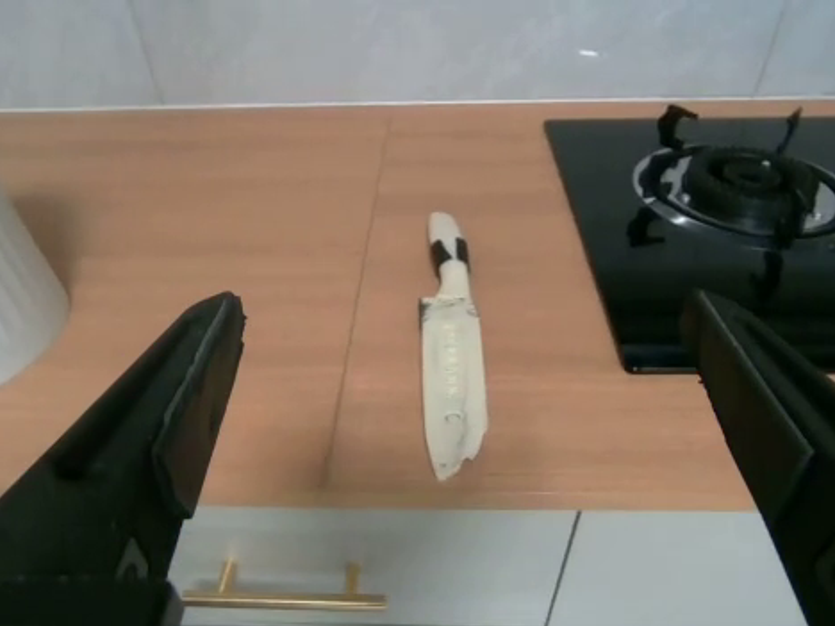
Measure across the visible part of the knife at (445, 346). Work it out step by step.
True span ≈ 3.9 cm
Edge pixels: (423, 347), (480, 345)
Apparent span = √((480 − 423)² + (347 − 345)²) = 57 px
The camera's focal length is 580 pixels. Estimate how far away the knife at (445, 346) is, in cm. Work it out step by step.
Depth = focal length × true span ÷ apparent span = 580 × 3.9 ÷ 57 = 39.7 cm
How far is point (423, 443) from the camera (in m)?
0.361
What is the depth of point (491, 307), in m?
0.451
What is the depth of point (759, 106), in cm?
73.9
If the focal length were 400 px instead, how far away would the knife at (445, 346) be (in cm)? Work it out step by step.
Depth = focal length × true span ÷ apparent span = 400 × 3.9 ÷ 57 = 27.4 cm
